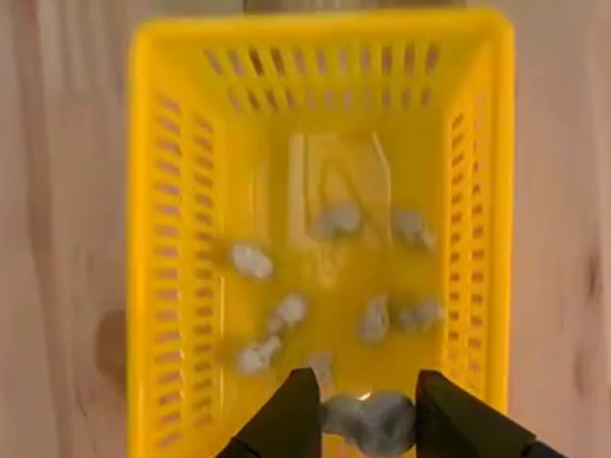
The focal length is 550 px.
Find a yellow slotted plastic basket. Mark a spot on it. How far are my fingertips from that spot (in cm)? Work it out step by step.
Where the fingertips would meet: pixel (380, 393), depth ≈ 10.9 cm
Yellow slotted plastic basket: pixel (302, 112), depth ≈ 20.9 cm
Forward = object depth - fingertip depth = 20.9 - 10.9 = 10.0 cm
Right of the fingertips ≈ -2.0 cm
Down from the fingertips ≈ -9.0 cm
Distance = √(forward² + right² + down²) = √(10.0² + (-2.0)² + (-9.0)²) = 13.6 cm
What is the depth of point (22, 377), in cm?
23.3
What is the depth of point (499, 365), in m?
0.159
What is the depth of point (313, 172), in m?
0.216
